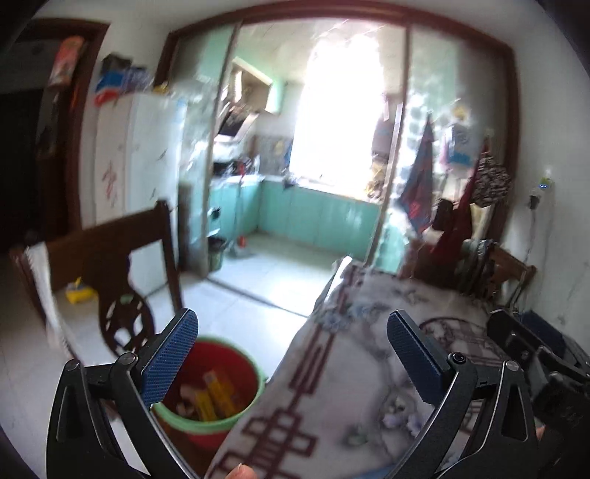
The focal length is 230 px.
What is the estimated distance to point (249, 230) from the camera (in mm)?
2930

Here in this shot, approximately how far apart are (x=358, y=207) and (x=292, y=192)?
838 millimetres

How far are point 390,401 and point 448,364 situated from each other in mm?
348

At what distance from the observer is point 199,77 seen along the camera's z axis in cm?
137.3

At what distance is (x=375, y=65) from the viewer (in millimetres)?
1954

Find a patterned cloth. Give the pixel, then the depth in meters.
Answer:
(354,387), 0.329 meters

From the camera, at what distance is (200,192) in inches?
65.19

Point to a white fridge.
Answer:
(140, 158)

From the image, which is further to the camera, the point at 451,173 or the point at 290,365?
the point at 451,173

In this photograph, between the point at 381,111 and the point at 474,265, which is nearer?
the point at 474,265

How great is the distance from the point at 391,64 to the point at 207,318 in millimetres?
3159

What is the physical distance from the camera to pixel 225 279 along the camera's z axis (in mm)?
1935

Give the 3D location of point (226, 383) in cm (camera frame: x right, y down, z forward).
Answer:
(-15.9, 35.1, 46.6)

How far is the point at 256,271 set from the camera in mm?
2159

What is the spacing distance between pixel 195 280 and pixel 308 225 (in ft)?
5.227

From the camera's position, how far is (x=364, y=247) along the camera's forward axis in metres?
2.734

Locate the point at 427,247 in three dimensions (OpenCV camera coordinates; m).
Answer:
(0.793, 0.032, 1.152)

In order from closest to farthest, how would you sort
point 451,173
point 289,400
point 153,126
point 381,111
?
point 289,400 < point 451,173 < point 153,126 < point 381,111

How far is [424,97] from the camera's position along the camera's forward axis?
0.943 m

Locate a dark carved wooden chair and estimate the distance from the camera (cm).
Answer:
(118, 265), 38.4 cm
